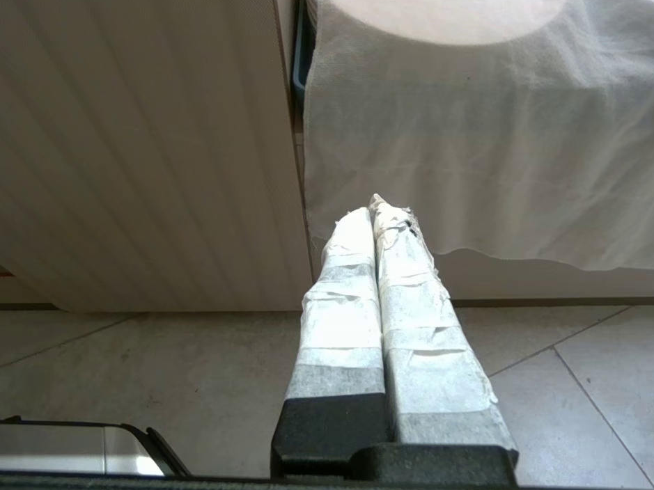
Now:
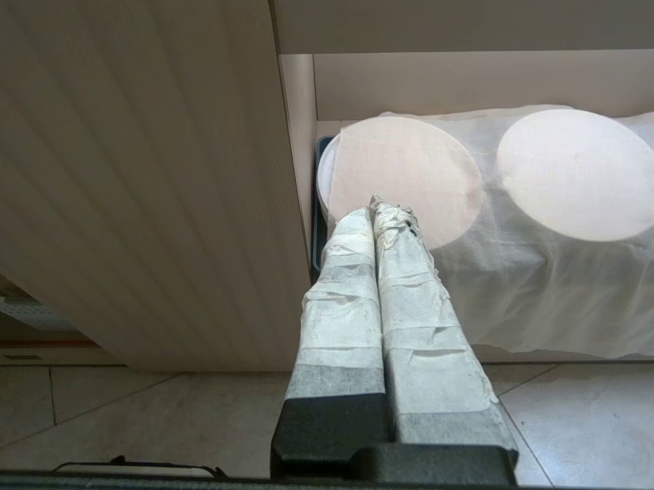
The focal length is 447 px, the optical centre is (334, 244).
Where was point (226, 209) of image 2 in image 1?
out of view
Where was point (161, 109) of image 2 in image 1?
out of view
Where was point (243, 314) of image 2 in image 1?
[188, 188]
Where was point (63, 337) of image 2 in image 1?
out of view
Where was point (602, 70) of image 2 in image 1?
out of view
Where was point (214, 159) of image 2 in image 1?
out of view
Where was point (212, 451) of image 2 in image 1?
[165, 417]
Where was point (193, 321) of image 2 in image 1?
[116, 207]
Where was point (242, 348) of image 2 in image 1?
[198, 266]
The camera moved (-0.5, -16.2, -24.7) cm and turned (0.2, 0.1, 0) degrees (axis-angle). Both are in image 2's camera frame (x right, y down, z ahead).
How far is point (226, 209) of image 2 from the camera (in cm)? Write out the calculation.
In image 1: out of view, so can't triangulate
Estimated depth ≈ 45.4 cm
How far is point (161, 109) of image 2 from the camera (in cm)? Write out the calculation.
In image 1: out of view, so can't triangulate
Estimated depth ≈ 34.1 cm
